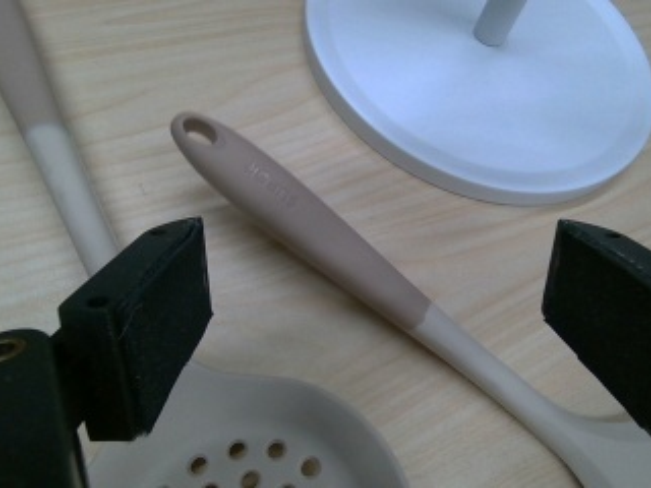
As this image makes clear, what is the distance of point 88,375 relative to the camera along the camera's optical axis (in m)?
0.071

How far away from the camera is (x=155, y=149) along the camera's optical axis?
19.9 cm

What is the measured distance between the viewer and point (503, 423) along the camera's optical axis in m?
0.171

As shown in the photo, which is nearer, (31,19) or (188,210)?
(188,210)

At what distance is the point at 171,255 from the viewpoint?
86 millimetres

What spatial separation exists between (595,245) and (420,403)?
106 mm

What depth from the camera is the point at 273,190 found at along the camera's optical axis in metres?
0.163

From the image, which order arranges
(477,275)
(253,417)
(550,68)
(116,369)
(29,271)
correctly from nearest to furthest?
(116,369)
(253,417)
(29,271)
(477,275)
(550,68)

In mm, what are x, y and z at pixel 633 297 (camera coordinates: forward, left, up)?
(75, -55, -10)

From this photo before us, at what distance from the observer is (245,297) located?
0.178 meters

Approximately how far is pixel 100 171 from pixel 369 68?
13.6 cm

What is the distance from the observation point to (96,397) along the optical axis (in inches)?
2.83

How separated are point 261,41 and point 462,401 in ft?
0.658

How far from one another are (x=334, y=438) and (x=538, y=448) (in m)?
0.088

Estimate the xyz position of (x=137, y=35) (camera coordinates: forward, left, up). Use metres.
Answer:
(0.223, 0.093, 0.104)

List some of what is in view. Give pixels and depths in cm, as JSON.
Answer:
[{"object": "perforated spoon", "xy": [273, 448], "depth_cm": 14.6}]

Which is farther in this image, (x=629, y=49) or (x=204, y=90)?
(x=629, y=49)

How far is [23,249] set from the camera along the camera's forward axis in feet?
0.568
